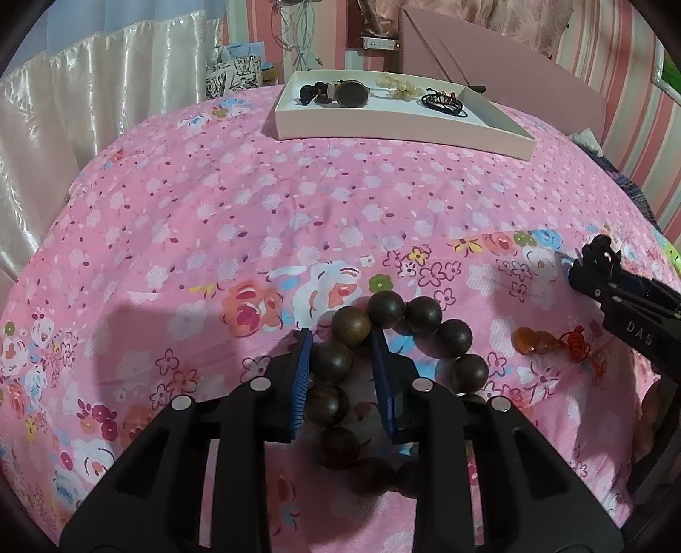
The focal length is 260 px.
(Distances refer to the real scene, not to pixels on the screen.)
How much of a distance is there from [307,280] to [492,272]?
11.8 centimetres

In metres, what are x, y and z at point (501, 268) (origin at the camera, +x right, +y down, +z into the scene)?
(0.109, -0.002, 0.154)

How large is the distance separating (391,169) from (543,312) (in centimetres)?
17.0

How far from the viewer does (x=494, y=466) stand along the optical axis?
4.2 cm

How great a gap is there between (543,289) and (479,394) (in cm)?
9.6

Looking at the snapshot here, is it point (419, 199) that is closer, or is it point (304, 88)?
point (419, 199)

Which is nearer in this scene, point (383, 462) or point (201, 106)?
point (383, 462)

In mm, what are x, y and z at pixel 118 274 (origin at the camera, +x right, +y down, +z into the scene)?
(-160, 2, 141)

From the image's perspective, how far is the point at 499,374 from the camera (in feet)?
0.370

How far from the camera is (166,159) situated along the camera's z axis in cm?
21.6

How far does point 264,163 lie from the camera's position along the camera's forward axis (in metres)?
0.220

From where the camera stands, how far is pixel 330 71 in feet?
1.191

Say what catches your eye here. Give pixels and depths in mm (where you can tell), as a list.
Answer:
- satin curtain (85, 106)
- red knotted cord (576, 343)
- brown wooden bead bracelet (453, 338)
- white tray (383, 128): 245 mm
- watch (351, 95): 288 mm

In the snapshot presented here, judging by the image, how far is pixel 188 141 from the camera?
0.243m

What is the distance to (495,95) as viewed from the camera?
990 mm

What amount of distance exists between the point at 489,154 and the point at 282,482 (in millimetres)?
360

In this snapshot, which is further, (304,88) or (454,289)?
(304,88)

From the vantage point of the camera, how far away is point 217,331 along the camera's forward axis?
4.95 inches
